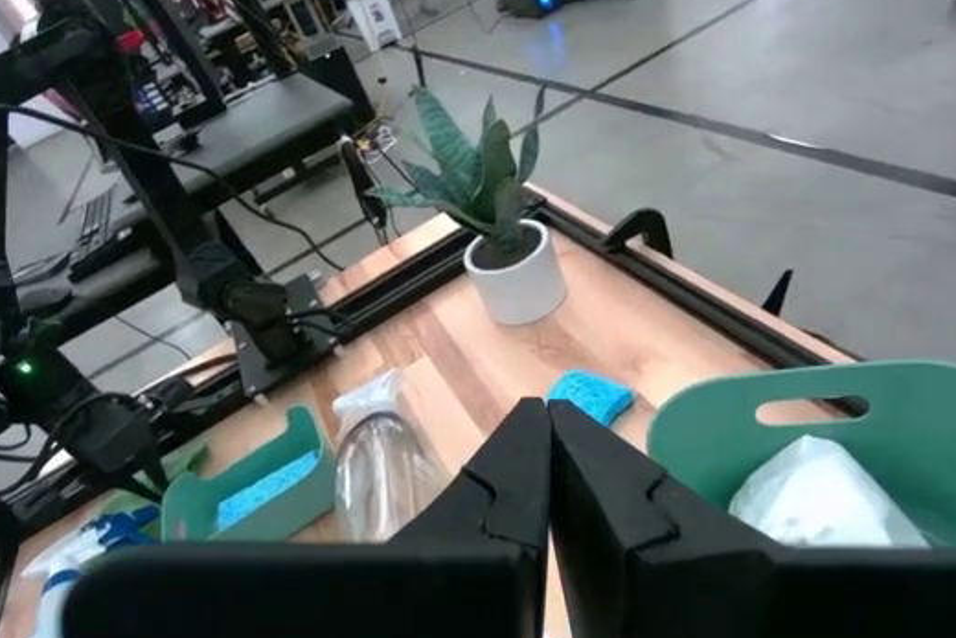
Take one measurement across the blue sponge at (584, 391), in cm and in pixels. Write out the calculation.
Real span ≈ 6.7 cm
Endpoints: (557, 379), (624, 410)
Span in the image = √((624 − 557)² + (410 − 379)²) = 74 px
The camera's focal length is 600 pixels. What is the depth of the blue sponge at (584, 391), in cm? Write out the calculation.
Depth = focal length × real span / span in the image = 600 × 6.7 / 74 = 54.3 cm
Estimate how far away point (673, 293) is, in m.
0.59
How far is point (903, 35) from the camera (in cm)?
268.0
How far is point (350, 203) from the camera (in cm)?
324.6
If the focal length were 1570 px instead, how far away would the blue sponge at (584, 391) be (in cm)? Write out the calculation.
Depth = focal length × real span / span in the image = 1570 × 6.7 / 74 = 142.1 cm
